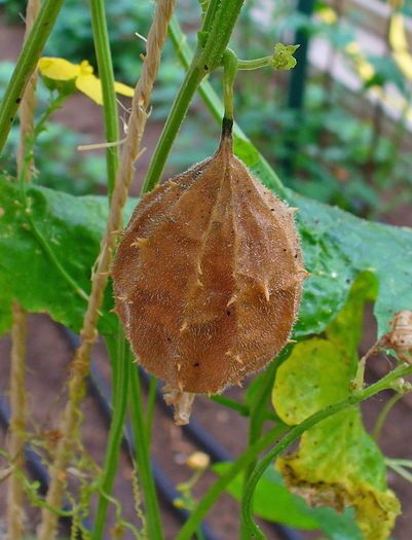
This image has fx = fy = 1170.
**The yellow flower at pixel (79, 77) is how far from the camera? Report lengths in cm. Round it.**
Around 31 cm.

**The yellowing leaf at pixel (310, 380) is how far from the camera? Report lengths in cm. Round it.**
Around 32 cm.

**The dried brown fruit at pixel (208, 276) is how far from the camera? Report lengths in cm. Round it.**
Around 25 cm.

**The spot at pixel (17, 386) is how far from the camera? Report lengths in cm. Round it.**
Around 35 cm.

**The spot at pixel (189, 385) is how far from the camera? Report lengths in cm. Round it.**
Around 26 cm.

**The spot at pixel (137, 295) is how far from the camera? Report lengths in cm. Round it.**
Around 26 cm.

